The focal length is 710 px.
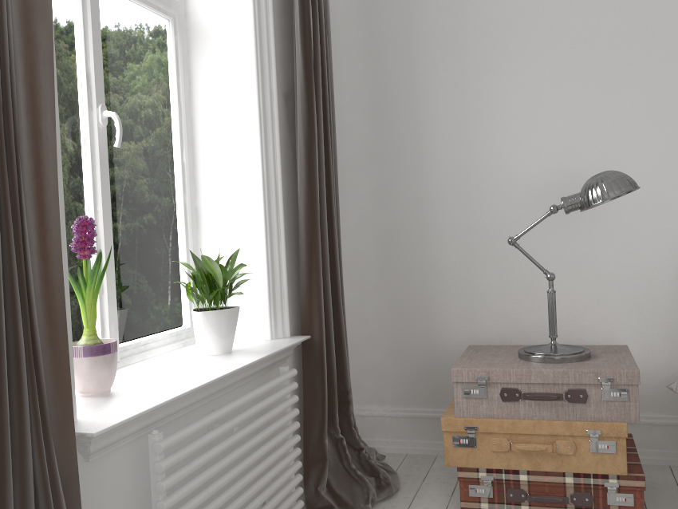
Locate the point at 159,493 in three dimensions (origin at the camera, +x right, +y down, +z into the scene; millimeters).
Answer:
(-429, 572, 1708)

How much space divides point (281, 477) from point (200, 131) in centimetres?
132

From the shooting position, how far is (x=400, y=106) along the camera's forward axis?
3.34 meters

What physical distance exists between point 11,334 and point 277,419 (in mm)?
1456

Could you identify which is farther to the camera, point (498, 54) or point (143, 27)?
point (498, 54)

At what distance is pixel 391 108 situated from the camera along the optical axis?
335cm

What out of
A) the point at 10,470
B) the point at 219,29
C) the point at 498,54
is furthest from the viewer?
the point at 498,54

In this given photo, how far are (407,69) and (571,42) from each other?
74 centimetres

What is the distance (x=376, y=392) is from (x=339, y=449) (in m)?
0.63

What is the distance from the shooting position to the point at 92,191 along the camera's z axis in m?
2.20

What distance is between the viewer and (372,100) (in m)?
3.38

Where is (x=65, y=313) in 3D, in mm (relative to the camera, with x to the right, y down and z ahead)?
(-537, 115, 1400)

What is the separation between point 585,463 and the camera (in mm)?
2473

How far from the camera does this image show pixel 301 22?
9.13 feet

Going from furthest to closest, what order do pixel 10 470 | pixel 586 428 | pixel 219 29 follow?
pixel 219 29, pixel 586 428, pixel 10 470

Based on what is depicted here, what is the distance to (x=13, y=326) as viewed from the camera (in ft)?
4.31

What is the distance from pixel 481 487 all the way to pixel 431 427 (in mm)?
768

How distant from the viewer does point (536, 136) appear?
3.15m

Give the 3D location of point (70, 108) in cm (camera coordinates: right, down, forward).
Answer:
(-81, -44, 214)

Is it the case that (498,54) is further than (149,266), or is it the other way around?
(498,54)

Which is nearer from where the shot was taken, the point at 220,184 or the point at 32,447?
the point at 32,447

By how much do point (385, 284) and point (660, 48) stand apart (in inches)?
62.7

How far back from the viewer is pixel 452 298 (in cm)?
330
